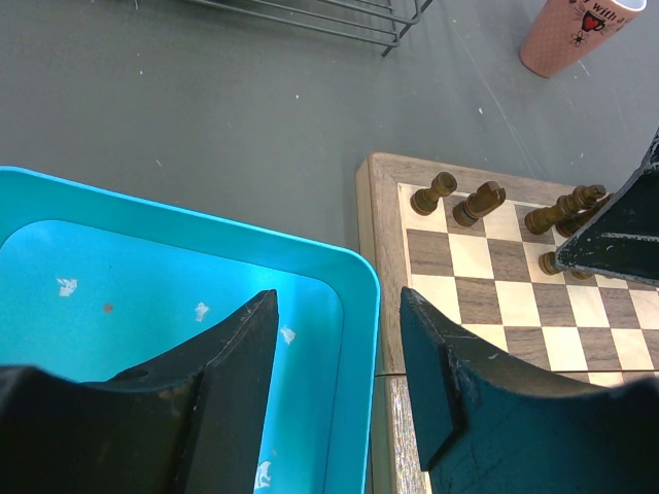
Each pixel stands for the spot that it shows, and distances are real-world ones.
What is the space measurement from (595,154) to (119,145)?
41.2 centimetres

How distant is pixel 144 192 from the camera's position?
0.235 meters

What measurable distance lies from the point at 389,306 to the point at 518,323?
0.090 meters

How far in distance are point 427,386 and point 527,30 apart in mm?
463

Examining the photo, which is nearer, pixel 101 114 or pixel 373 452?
pixel 373 452

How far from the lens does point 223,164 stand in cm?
25.8

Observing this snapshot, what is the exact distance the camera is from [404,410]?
0.692ft

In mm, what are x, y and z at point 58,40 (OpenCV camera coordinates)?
(-175, -131, 252)

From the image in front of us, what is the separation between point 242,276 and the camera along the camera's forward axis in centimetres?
23.4

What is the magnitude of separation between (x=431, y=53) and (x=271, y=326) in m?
0.326

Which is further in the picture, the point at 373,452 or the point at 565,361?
the point at 565,361

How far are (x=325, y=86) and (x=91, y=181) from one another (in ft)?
0.582

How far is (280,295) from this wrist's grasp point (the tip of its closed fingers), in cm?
9.5

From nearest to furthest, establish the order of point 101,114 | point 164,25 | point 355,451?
point 355,451
point 101,114
point 164,25

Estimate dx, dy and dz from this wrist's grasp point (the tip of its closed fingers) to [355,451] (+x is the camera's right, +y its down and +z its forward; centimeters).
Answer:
(0.8, 7.2, 2.9)

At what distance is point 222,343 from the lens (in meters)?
0.093

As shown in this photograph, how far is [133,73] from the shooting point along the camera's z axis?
261mm

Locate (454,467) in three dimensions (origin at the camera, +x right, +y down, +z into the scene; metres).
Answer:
(0.024, 0.043, 0.078)

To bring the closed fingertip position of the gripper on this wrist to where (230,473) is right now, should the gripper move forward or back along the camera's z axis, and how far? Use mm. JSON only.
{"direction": "back", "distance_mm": 63}

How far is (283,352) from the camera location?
227 mm

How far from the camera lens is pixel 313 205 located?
0.268m

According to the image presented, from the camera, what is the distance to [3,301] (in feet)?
0.630

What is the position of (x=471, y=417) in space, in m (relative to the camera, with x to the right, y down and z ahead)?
(0.023, 0.029, 0.069)

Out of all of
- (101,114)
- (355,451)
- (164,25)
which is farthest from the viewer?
(164,25)

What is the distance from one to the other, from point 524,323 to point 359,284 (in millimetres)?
120

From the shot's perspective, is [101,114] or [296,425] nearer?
[296,425]

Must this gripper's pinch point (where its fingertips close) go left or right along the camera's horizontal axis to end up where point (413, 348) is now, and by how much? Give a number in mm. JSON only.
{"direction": "right", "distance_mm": 22}
